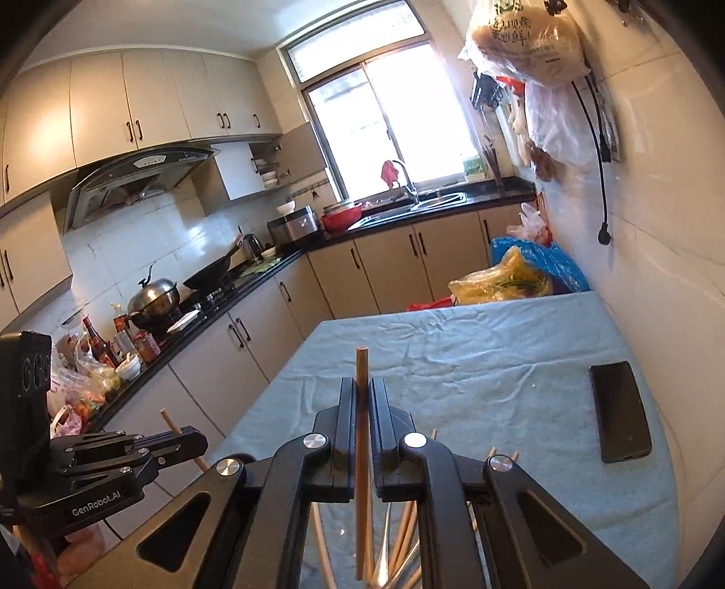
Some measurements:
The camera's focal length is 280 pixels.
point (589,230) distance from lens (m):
0.6
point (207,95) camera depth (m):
1.2
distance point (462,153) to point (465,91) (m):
0.5
